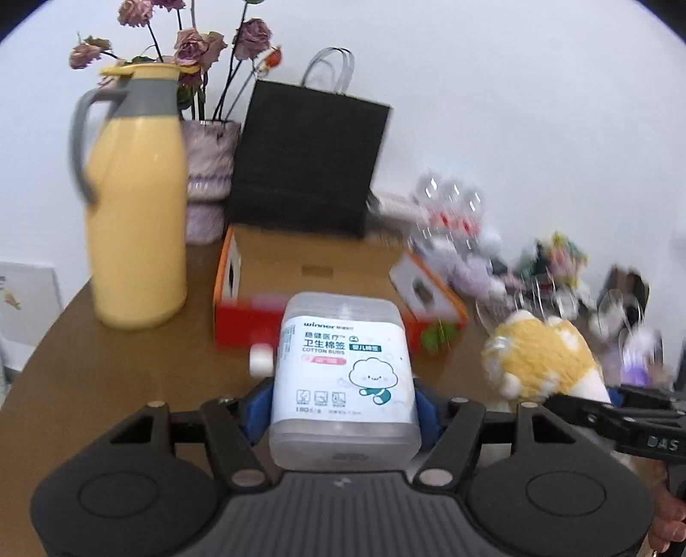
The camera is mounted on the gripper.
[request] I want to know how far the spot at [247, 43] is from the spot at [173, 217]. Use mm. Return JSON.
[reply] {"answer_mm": 282}
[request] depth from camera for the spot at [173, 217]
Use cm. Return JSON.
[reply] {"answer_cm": 31.7}
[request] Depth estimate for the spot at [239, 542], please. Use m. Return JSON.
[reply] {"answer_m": 0.041}
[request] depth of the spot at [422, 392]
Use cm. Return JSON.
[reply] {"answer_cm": 12.3}
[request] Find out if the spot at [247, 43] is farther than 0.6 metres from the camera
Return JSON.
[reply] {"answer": false}
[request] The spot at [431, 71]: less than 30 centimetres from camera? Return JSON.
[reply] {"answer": false}
